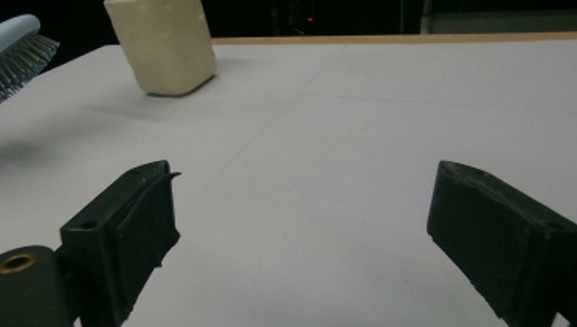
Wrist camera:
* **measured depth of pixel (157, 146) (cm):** 30
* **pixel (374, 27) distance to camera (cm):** 165
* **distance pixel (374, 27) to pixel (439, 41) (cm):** 133
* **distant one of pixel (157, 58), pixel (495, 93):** pixel (157, 58)
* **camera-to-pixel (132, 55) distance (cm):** 37
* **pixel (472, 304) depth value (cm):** 15
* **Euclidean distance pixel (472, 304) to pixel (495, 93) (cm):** 21
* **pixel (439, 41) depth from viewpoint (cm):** 44
